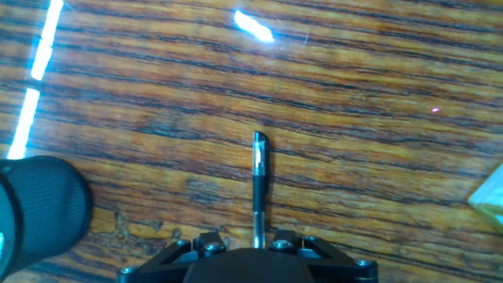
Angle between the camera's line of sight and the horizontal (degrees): 87
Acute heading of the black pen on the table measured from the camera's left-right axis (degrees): 90
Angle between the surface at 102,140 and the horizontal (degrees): 0
